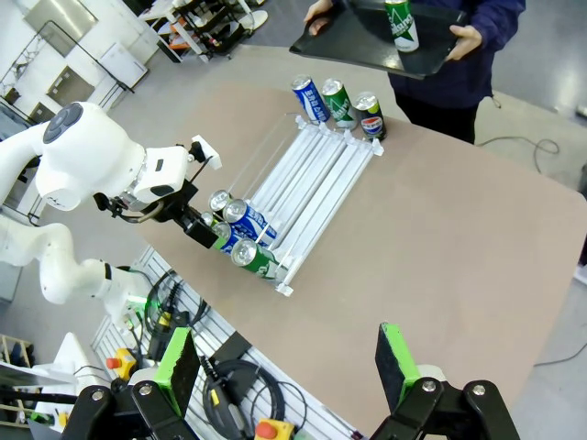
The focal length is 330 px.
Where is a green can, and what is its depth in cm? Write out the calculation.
Pixel: (249, 256)
Endpoints: (253, 272), (266, 248)
Size in pixels = √((266 − 253)² + (272 − 248)²) = 27 px
Physical size ≈ 4.8 cm
Depth = focal length × physical size / size in pixels = 330 × 4.8 / 27 = 58.7 cm
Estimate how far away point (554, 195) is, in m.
0.507
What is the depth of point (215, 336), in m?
0.873
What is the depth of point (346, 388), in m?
0.548
